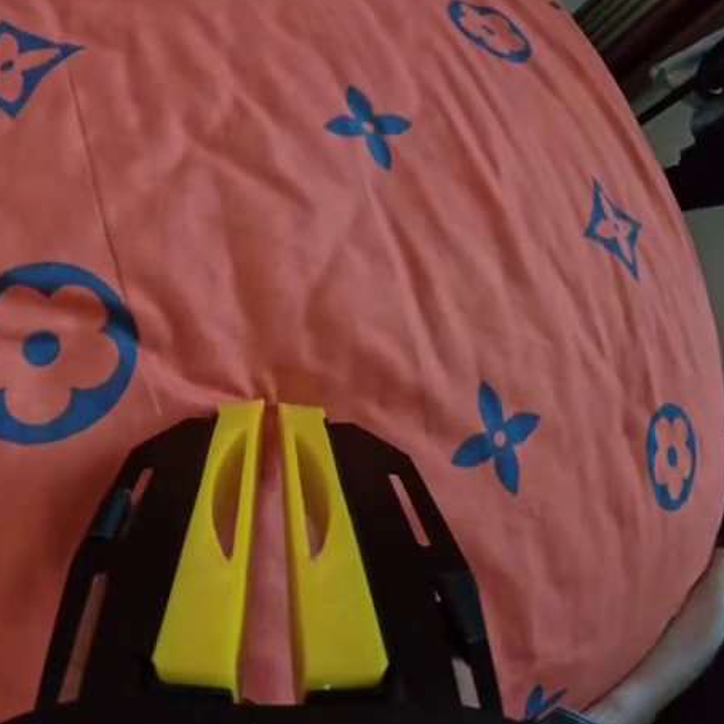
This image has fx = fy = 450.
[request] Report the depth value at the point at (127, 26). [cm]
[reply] I'd say 17.7 centimeters.
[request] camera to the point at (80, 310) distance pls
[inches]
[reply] I'd say 5.5 inches.
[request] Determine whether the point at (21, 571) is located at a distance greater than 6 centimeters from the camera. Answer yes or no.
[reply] yes
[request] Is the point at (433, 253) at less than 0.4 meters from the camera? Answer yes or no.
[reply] yes
